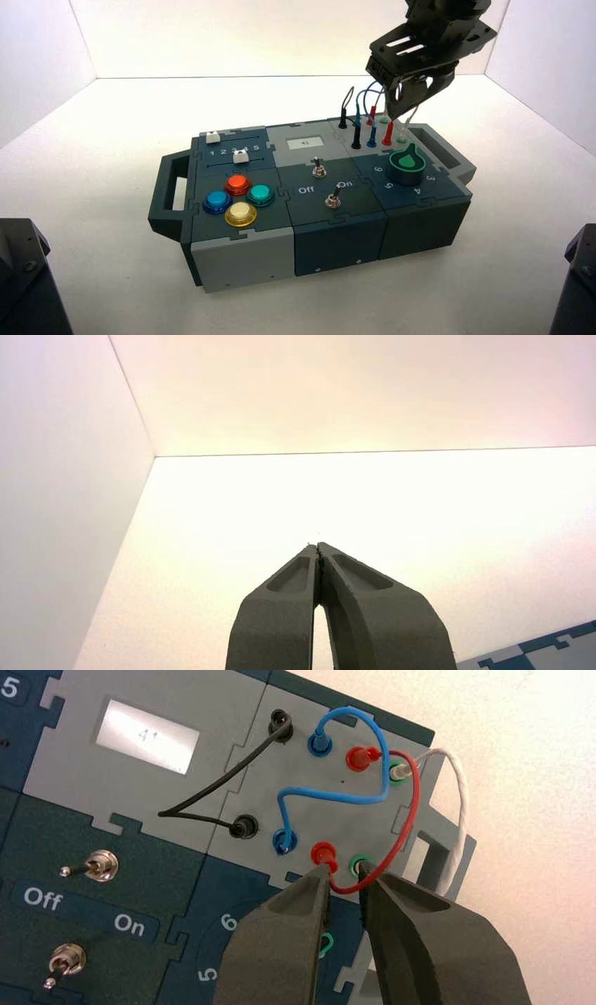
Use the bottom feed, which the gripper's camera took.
4.3 cm: is the display at (148, 735) wider than that? True or false?
False.
At what distance from the camera does the display at (148, 735) appear? Use centimeters.
18.4 cm.
Please tell me how long the display at (148, 735) is. Use centimeters.
5.2 cm.
